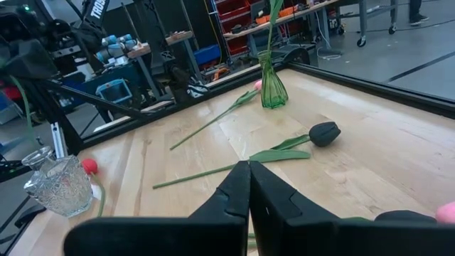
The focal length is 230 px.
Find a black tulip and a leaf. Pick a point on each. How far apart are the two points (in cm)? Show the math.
Black tulip: pixel (324, 131), depth ~ 35.3 cm
Leaf: pixel (267, 156), depth ~ 38.2 cm
Offset in the image plane ~ 9.2 cm
Depth offset = 38.2 - 35.3 = 2.9 cm
Total distance = sqrt(offset in the image plane**2 + depth offset**2) = sqrt(9.2**2 + 2.9**2) = 9.6 cm
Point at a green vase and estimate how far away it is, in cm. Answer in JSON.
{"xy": [274, 93], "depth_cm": 53.8}
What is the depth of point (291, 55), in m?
0.756
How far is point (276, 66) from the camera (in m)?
0.776
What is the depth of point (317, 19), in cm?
350.4
